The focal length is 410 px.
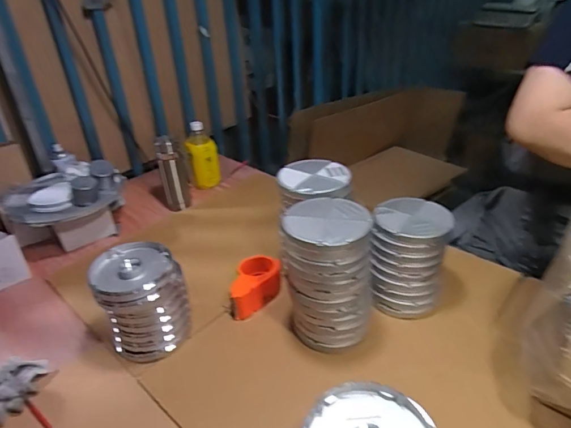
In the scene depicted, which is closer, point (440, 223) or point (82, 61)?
point (440, 223)

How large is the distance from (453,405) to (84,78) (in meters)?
1.080

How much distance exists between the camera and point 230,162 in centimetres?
134.6

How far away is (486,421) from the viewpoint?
1.941 feet

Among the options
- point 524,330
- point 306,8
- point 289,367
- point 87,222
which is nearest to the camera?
point 524,330

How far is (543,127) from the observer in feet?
2.169

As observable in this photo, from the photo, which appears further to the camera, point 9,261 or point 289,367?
point 9,261

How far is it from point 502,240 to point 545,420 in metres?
0.461

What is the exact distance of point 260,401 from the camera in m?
0.626

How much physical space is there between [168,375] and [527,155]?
0.761 meters

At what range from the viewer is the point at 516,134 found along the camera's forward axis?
0.685 meters

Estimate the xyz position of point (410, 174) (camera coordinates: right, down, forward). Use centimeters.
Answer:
(56.4, -18.0, 185.0)

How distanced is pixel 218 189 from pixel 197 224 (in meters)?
0.186

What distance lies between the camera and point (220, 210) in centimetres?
110.0

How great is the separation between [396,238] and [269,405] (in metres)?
0.339

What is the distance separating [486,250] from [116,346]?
812mm

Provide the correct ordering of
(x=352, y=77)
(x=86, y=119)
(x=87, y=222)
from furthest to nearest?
(x=352, y=77)
(x=86, y=119)
(x=87, y=222)

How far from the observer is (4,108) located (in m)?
0.964

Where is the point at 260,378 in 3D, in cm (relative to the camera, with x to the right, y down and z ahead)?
(-4.0, 26.2, 65.3)

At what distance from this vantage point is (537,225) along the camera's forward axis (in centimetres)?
79.9

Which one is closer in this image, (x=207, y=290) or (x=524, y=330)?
(x=524, y=330)

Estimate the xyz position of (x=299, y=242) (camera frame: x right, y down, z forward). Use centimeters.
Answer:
(2.1, 4.2, 60.5)

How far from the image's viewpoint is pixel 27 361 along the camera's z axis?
68.2 centimetres
